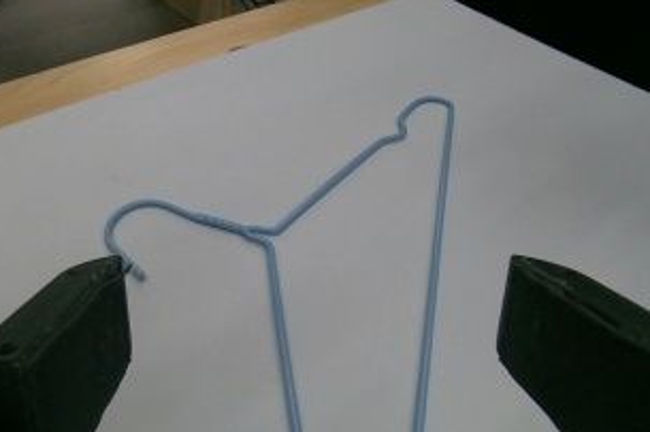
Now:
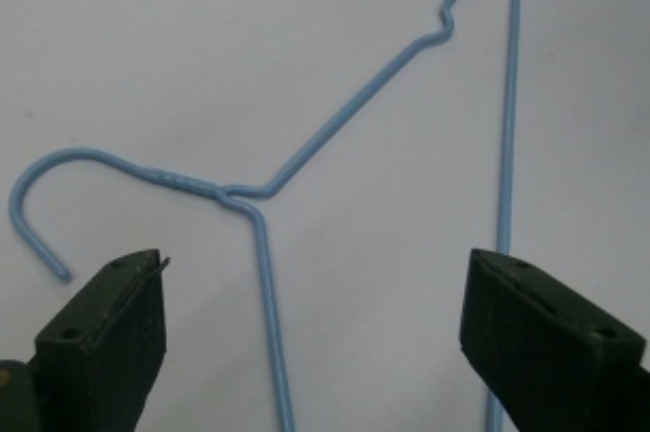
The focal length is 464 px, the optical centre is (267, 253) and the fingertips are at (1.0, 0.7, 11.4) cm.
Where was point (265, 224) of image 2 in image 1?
[275, 252]
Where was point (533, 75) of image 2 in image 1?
[461, 164]
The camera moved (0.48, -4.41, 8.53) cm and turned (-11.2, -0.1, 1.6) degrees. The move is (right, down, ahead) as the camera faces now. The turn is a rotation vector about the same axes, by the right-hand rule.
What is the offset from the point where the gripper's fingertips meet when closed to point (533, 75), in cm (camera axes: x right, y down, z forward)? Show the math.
Same point in image 1: (461, 164)
Lens distortion: small
Corrected for the turn = (461, 164) rotated by (11.2, 0.1, -1.6) degrees = (470, 59)
Shift in x = 470 - 533 = -63 px
Pixels from centre = 470 - 267 = 203 px
Depth = (focal length * move right - pixels from centre * move ahead) / shift = (464 * 0.48 - 203 * 8.53) / (-63) = (222.72 - 1731.59) / (-63) = -1508.87 / (-63) = 24.0 cm
Right of the camera: about 13.9 cm
Down from the camera: about -9.3 cm
From the fingertips = (right, down, depth) - fingertips = (13.9, -9.3, 24.0) - (1.0, 0.7, 11.4) = (12.9, -10.0, 12.6) cm
Between the fingers? no
